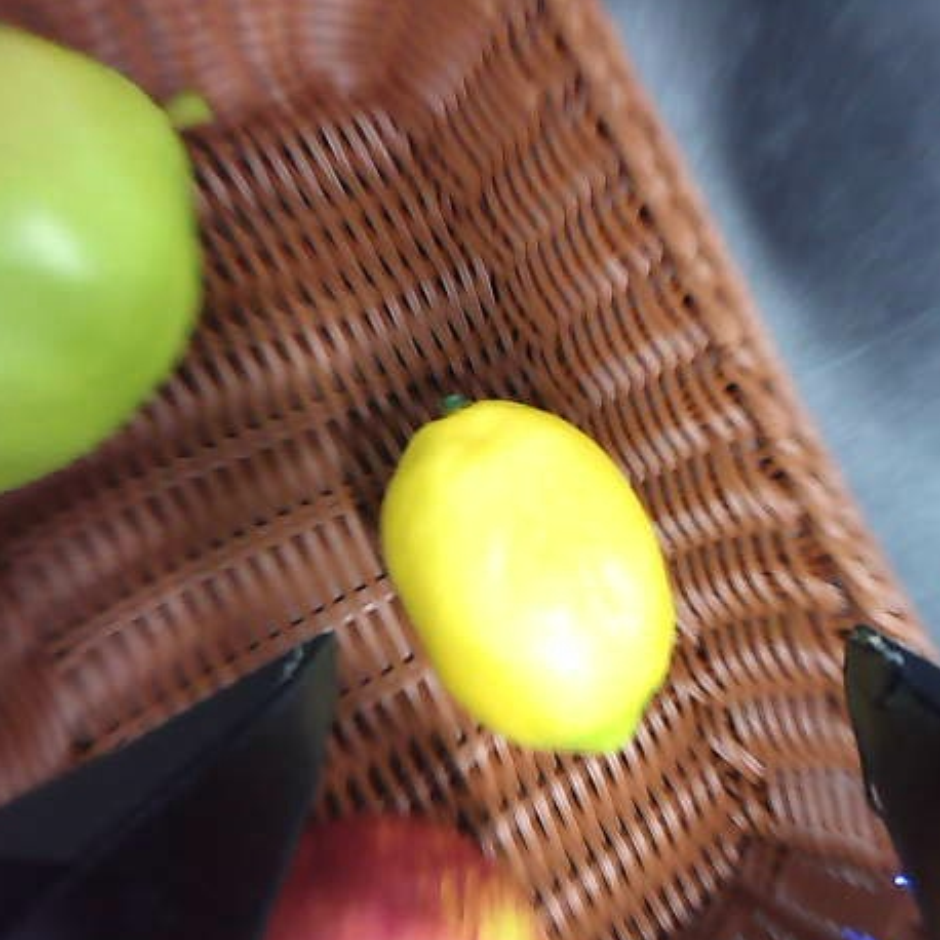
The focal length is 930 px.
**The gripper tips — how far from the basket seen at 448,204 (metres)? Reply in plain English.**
About 0.158 m straight-line.

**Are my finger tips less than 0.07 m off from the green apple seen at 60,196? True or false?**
False.

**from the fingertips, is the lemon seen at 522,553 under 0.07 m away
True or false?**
True.

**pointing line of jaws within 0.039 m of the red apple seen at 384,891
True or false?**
False.

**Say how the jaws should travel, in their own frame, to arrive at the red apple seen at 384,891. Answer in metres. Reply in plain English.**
Shift 0.036 m to the left, 0.052 m down and 0.010 m forward.

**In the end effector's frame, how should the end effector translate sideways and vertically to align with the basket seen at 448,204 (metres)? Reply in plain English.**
The sideways and vertical offset from the gripper's axis to the basket seen at 448,204 is 0.039 m to the left and 0.052 m up.

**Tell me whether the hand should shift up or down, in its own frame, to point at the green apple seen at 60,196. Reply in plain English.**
You'd move up.

